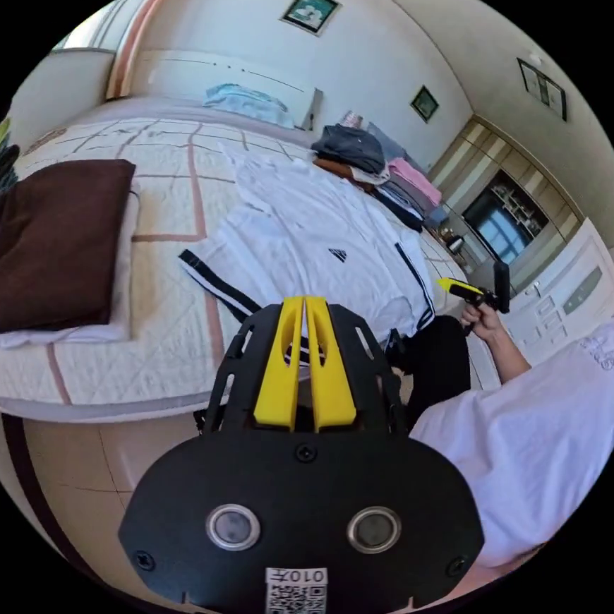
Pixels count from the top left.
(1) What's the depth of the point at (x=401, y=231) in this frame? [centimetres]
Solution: 71.0 centimetres.
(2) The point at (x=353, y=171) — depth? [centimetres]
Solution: 76.1 centimetres.
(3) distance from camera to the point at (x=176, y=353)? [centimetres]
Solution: 17.7 centimetres.
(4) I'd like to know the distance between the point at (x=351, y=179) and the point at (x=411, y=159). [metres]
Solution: 3.050 metres.
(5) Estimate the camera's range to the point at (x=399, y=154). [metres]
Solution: 2.290 metres.
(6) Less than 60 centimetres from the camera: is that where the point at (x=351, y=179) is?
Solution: No.
